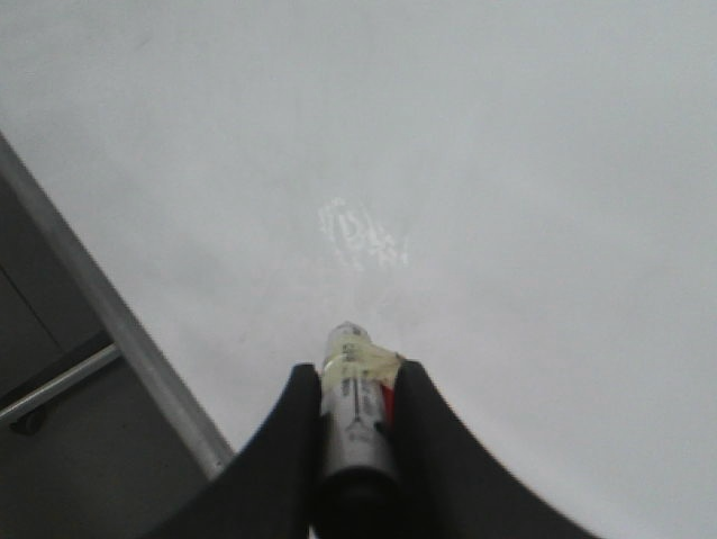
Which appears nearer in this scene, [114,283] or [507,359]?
[507,359]

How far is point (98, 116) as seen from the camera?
0.36 m

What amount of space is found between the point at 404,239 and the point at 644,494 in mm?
125

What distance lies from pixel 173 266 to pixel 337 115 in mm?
125

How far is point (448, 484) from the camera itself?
72 mm

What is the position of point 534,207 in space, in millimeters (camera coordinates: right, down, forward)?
(66, -23, 207)

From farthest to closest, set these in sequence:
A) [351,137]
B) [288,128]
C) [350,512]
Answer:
[288,128] → [351,137] → [350,512]

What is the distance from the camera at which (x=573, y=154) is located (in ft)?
0.66

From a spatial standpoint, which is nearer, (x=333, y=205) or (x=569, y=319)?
(x=569, y=319)

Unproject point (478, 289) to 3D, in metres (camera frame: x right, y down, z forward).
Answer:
(0.047, 0.008, 0.215)

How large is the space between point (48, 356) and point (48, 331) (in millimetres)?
69

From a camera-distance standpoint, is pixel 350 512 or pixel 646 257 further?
pixel 646 257

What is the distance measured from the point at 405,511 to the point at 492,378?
125 mm

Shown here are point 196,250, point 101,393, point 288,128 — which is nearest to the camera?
point 288,128

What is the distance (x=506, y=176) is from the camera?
214 millimetres

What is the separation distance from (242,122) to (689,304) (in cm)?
22.3

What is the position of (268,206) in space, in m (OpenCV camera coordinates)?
(-0.045, -0.032, 0.276)

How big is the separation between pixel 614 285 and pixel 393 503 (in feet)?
0.44

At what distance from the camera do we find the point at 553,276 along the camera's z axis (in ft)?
0.66

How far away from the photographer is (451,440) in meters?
0.08

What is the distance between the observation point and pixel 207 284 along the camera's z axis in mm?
290

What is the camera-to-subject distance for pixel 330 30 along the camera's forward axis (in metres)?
0.27

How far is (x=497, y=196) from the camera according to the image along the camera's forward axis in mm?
215
